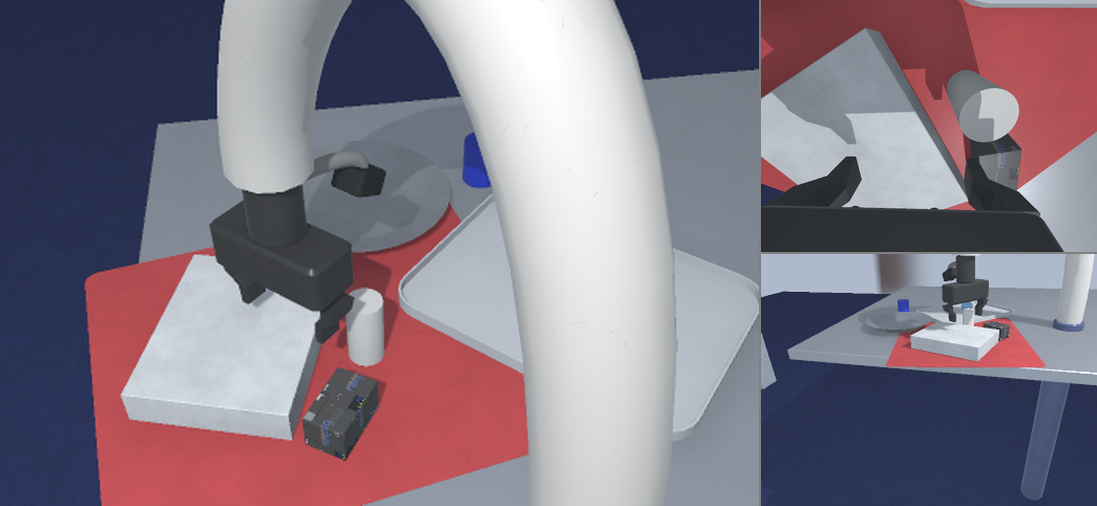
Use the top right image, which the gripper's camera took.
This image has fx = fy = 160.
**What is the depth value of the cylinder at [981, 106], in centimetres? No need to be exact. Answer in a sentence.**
The camera is separated from the cylinder at [981, 106] by 9 centimetres.

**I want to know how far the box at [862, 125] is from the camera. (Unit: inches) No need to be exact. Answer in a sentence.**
In this image, the depth of the box at [862, 125] is roughly 5 inches.

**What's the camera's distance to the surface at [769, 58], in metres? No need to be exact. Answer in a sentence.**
The estimated depth of the surface at [769, 58] from the camera is 0.14 metres.

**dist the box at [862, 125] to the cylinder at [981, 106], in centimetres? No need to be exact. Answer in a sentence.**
Taking depth into account, the box at [862, 125] and the cylinder at [981, 106] are 10 centimetres apart.

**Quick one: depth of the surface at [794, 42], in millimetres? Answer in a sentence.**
Looking through the camera, the surface at [794, 42] is about 132 millimetres away.

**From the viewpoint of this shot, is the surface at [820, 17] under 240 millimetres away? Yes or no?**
yes

